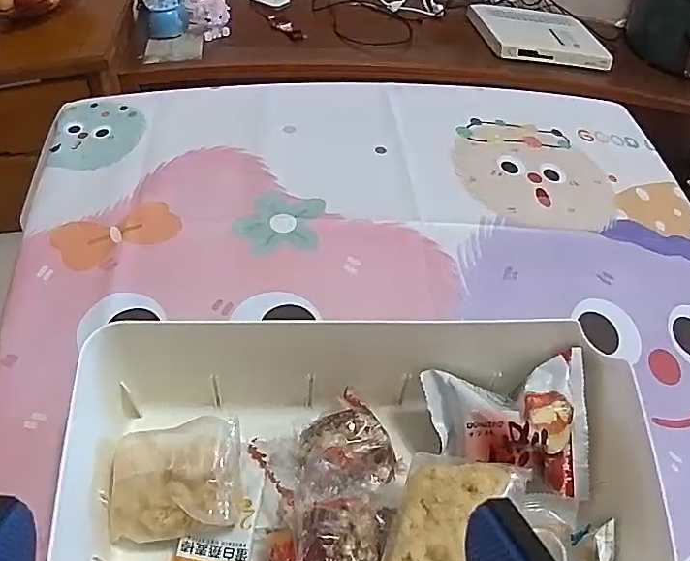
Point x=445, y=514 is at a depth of 27.7 cm.
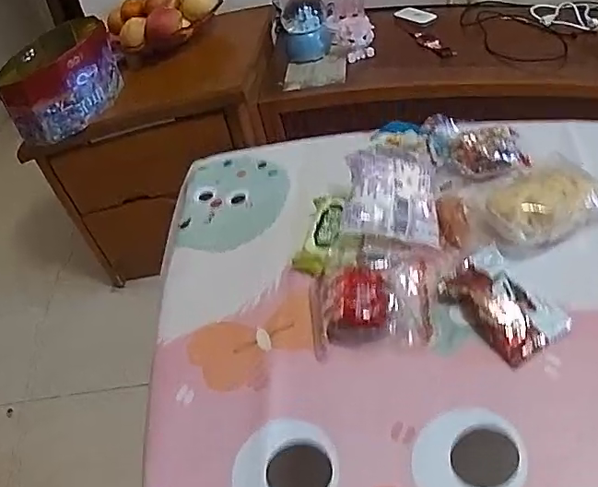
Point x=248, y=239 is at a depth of 45.5 cm.
